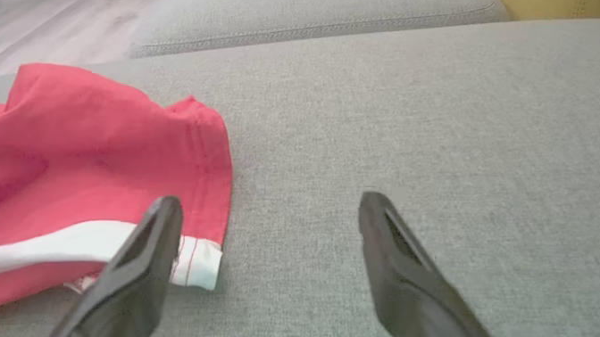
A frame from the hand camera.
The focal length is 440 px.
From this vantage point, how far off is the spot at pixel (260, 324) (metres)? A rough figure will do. approx. 0.17 metres
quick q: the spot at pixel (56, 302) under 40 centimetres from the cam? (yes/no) yes
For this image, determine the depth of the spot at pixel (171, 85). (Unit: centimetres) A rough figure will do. approx. 35 centimetres
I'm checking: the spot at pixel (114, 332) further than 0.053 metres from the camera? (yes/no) yes
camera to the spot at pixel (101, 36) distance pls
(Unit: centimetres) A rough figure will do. approx. 178 centimetres
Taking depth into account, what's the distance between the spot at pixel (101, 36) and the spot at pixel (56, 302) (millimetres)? approx. 1851 millimetres
